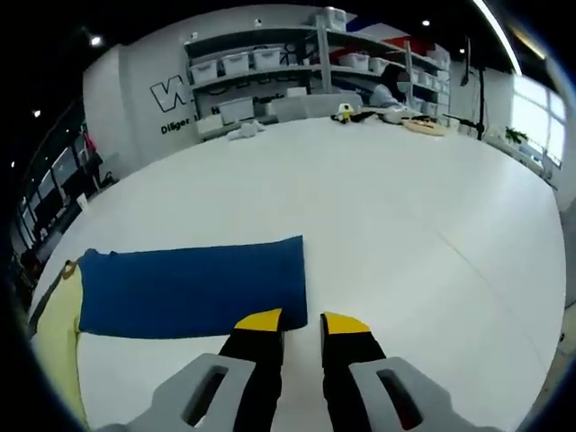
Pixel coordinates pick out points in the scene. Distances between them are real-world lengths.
A straight line from pixel (317,286) to pixel (199,119) would be 264 cm long.
Taking depth into account, pixel (414,238) and pixel (216,147) are 73 cm apart.
Measured in 3D, the distance from pixel (176,186) to pixel (308,305) is 41 cm.
The picture puts pixel (414,238) at a depth of 18 cm.
Pixel (308,305) is at a depth of 14 cm.
